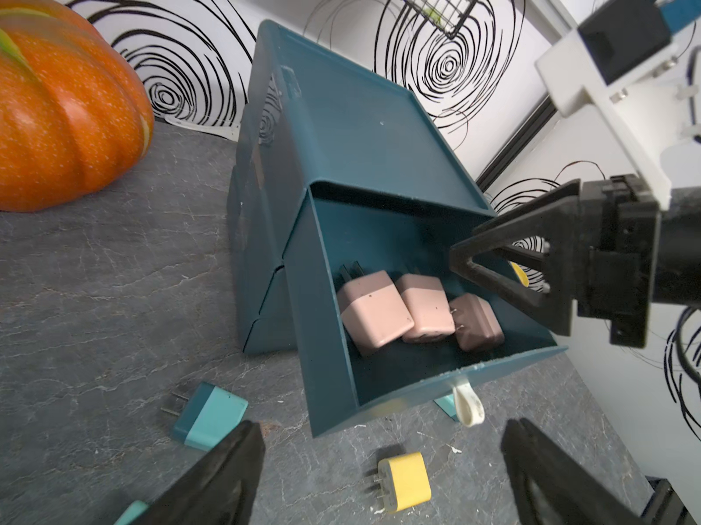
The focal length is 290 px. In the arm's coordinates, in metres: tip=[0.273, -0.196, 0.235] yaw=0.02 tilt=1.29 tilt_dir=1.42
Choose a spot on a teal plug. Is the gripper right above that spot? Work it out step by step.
Teal plug: at (214, 409)
Spot straight below the gripper: (240, 515)
Gap right in the image: about -0.046 m
Gap up in the image: about 0.062 m
Image right, in the arm's axes = (cos(yaw), sin(yaw)) = (cos(0.02), sin(0.02)) = (1.000, 0.020)
Image up, in the arm's axes = (-sin(yaw), cos(yaw)) = (-0.020, 1.000)
Move = gap right * image right + gap up * image up = -0.046 * (1.000, 0.020) + 0.062 * (-0.020, 1.000) = (-0.047, 0.061) m
New position = tip + move = (0.273, -0.196) + (-0.047, 0.061) = (0.226, -0.135) m
Distance to move = sqrt((-0.047)^2 + 0.061^2) = 0.077 m
Lined up (within 0.02 m)? 0.077 >= 0.02, so no
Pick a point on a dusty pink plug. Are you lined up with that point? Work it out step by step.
Dusty pink plug: at (480, 336)
Spot straight below the gripper: (240, 515)
Gap right in the image: about 0.114 m
Gap up in the image: about 0.093 m
Image right, in the arm's axes = (cos(yaw), sin(yaw)) = (cos(0.02), sin(0.02)) = (1.000, 0.020)
Image up, in the arm's axes = (-sin(yaw), cos(yaw)) = (-0.020, 1.000)
Move = gap right * image right + gap up * image up = 0.114 * (1.000, 0.020) + 0.093 * (-0.020, 1.000) = (0.112, 0.095) m
New position = tip + move = (0.273, -0.196) + (0.112, 0.095) = (0.385, -0.101) m
Distance to move = sqrt(0.112^2 + 0.095^2) = 0.147 m
Lined up (within 0.02 m)? 0.147 >= 0.02, so no
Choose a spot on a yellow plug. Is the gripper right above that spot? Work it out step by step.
Yellow plug: at (404, 482)
Spot straight below the gripper: (240, 515)
Gap right in the image: about 0.142 m
Gap up in the image: about 0.029 m
Image right, in the arm's axes = (cos(yaw), sin(yaw)) = (cos(0.02), sin(0.02)) = (1.000, 0.020)
Image up, in the arm's axes = (-sin(yaw), cos(yaw)) = (-0.020, 1.000)
Move = gap right * image right + gap up * image up = 0.142 * (1.000, 0.020) + 0.029 * (-0.020, 1.000) = (0.141, 0.032) m
New position = tip + move = (0.273, -0.196) + (0.141, 0.032) = (0.414, -0.164) m
Distance to move = sqrt(0.141^2 + 0.032^2) = 0.145 m
Lined up (within 0.02 m)? 0.145 >= 0.02, so no
